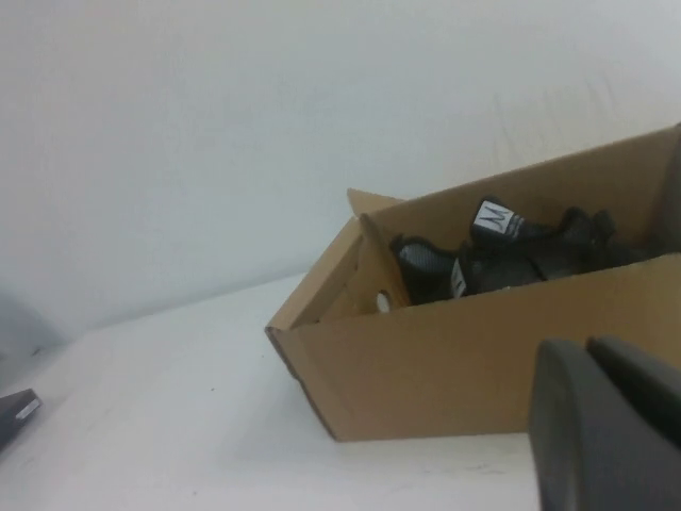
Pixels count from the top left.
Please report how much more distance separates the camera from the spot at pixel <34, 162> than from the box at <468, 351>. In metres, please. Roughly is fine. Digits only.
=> 0.58
